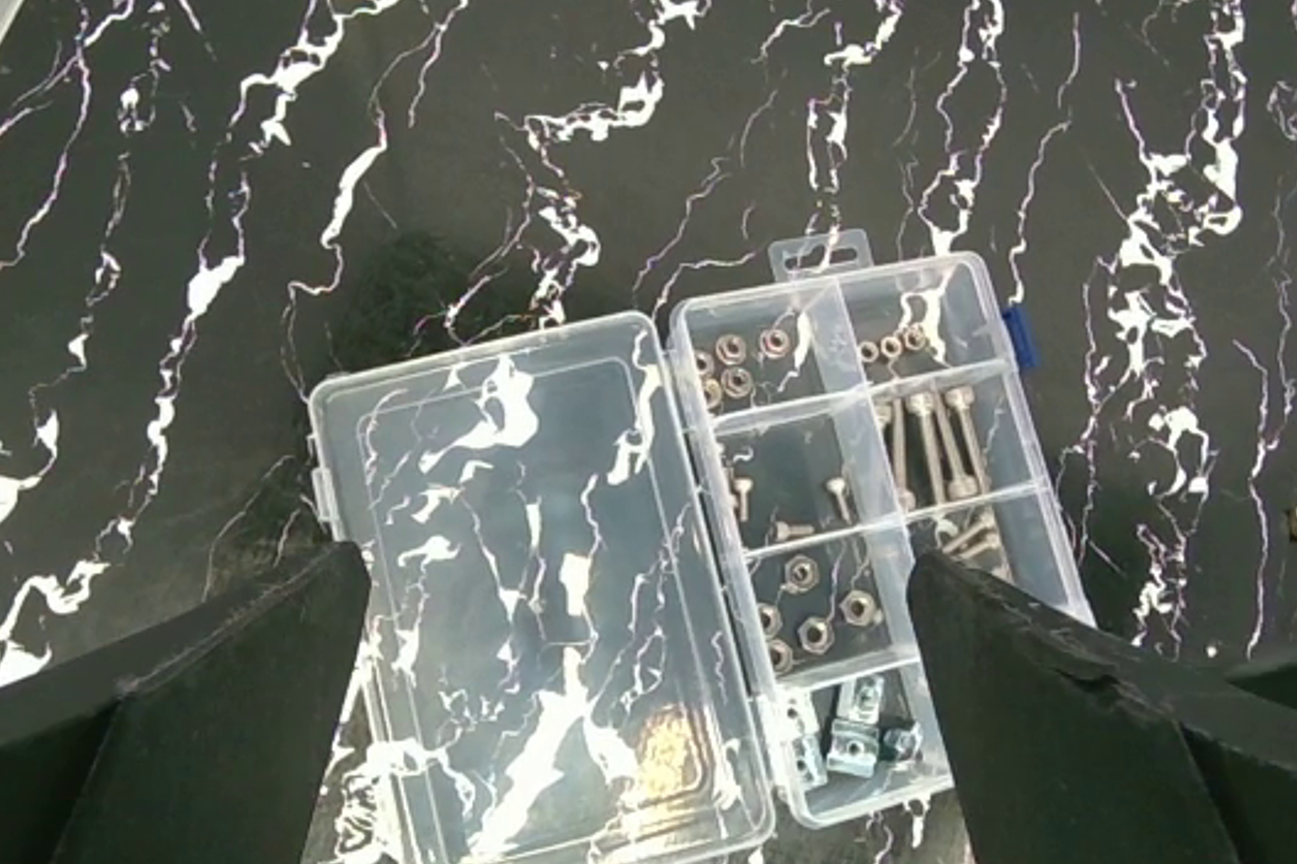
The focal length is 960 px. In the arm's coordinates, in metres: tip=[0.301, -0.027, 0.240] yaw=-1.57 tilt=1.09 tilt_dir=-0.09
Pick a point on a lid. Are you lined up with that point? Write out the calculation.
Lid: at (557, 678)
Going straight down, the gripper lands at: (540, 627)
Error right in the picture ≈ 0.007 m
Error up in the picture ≈ -0.018 m
Picture right, in the arm's axes = (cos(yaw), sin(yaw)) = (cos(-1.57), sin(-1.57)) = (0.001, -1.000)
Picture up, in the arm's axes = (-sin(yaw), cos(yaw)) = (1.000, 0.001)
Move = error right × picture right + error up × picture up = 0.007 × (0.001, -1.000) + (-0.018) × (1.000, 0.001) = (-0.018, -0.007) m
Target = tip + move = (0.301, -0.027) + (-0.018, -0.007) = (0.283, -0.034) m
Length of the move = √((-0.018)² + (-0.007)²) = 0.019 m
Lined up (within 0.02 m)? 0.019 < 0.02, so yes
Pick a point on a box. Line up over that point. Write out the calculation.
Box: at (623, 648)
Going straight down, the gripper lands at: (540, 627)
Error right in the picture ≈ 0.032 m
Error up in the picture ≈ -0.007 m
Picture right, in the arm's axes = (cos(yaw), sin(yaw)) = (cos(-1.57), sin(-1.57)) = (0.001, -1.000)
Picture up, in the arm's axes = (-sin(yaw), cos(yaw)) = (1.000, 0.001)
Move = error right × picture right + error up × picture up = 0.032 × (0.001, -1.000) + (-0.007) × (1.000, 0.001) = (-0.007, -0.032) m
Target = tip + move = (0.301, -0.027) + (-0.007, -0.032) = (0.294, -0.059) m
Length of the move = √((-0.007)² + (-0.032)²) = 0.033 m
Lined up to begin with (within 0.02 m)? 0.033 ≥ 0.02, so no
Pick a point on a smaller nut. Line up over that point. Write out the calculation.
Smaller nut: at (813, 631)
Going straight down, the gripper lands at: (540, 627)
Error right in the picture ≈ 0.109 m
Error up in the picture ≈ 0.000 m
Picture right, in the arm's axes = (cos(yaw), sin(yaw)) = (cos(-1.57), sin(-1.57)) = (0.001, -1.000)
Picture up, in the arm's axes = (-sin(yaw), cos(yaw)) = (1.000, 0.001)
Move = error right × picture right + error up × picture up = 0.109 × (0.001, -1.000) + 0.000 × (1.000, 0.001) = (0.000, -0.109) m
Target = tip + move = (0.301, -0.027) + (0.000, -0.109) = (0.301, -0.136) m
Length of the move = √(0.000² + (-0.109)²) = 0.109 m
Lined up to begin with (within 0.02 m)? 0.109 ≥ 0.02, so no
